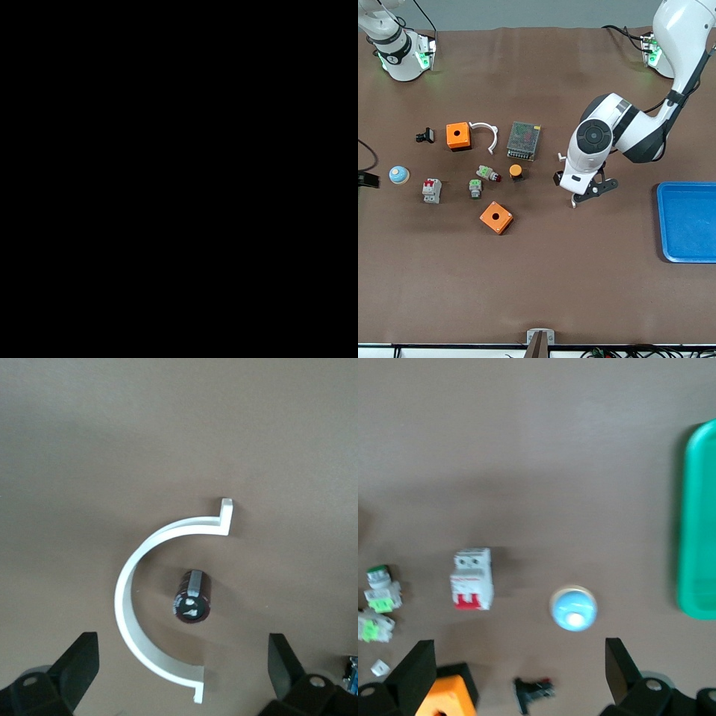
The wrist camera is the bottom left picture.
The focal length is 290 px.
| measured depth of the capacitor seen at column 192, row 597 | 223 millimeters |
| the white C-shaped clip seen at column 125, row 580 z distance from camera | 253 millimeters |
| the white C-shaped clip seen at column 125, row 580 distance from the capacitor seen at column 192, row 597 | 64 millimeters |
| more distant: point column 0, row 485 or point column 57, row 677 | point column 0, row 485 |
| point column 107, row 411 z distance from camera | 243 millimeters |
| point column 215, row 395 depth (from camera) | 228 millimeters |
